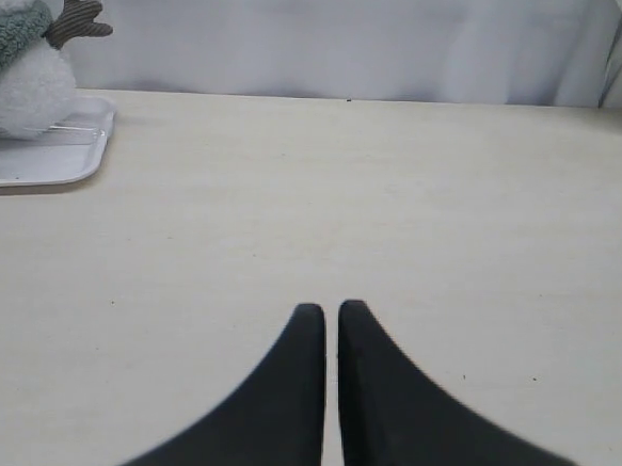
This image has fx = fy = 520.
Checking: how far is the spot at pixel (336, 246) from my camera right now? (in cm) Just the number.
45.0
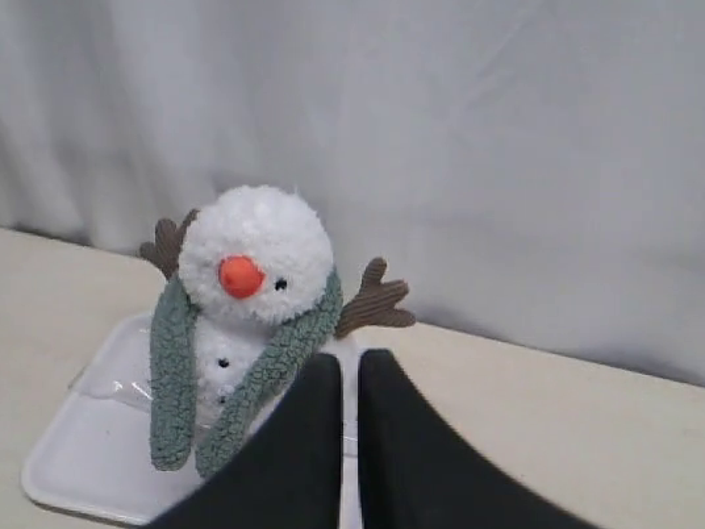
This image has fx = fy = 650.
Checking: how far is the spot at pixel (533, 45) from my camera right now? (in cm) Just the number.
44.6
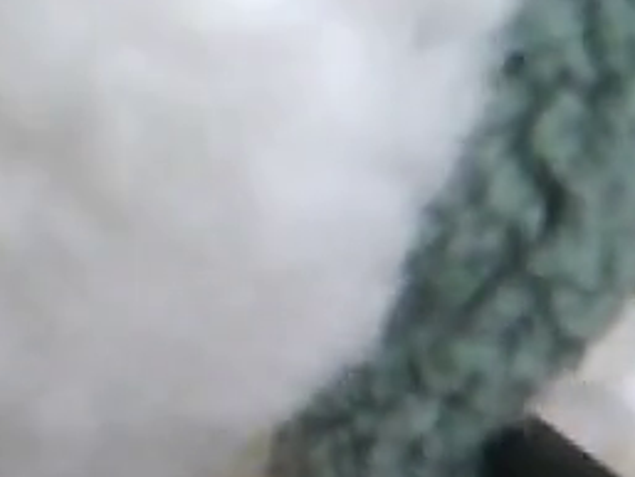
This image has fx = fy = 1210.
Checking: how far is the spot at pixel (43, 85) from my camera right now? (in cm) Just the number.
6.5
